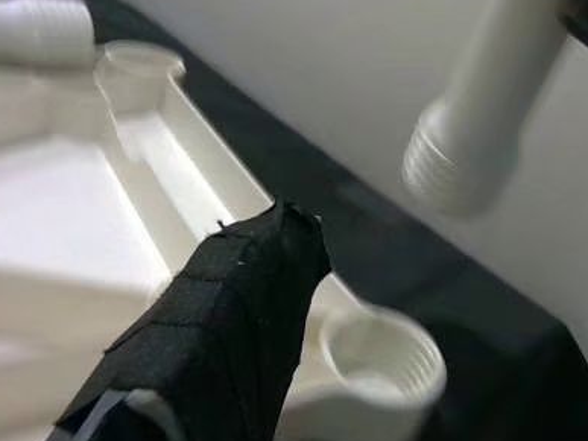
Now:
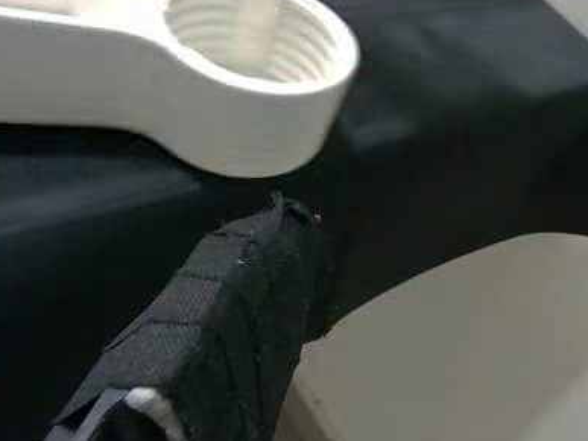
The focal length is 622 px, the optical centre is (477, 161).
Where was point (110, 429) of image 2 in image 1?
on the gripper
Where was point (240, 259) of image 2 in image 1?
on the gripper
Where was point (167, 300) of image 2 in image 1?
on the gripper
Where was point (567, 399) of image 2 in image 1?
out of view
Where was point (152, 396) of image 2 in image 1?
on the gripper
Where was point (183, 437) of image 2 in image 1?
on the gripper
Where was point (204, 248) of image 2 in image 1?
on the gripper
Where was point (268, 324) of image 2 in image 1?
on the gripper
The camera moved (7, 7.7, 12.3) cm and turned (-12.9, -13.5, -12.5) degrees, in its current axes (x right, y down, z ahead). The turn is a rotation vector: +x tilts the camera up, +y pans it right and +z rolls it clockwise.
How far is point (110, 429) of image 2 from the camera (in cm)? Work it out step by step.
In image 1: it moves with the camera, so can't triangulate
Depth by eye ≈ 5.7 cm
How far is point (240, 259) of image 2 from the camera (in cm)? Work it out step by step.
In image 1: it moves with the camera, so can't triangulate
Depth by eye ≈ 7.8 cm
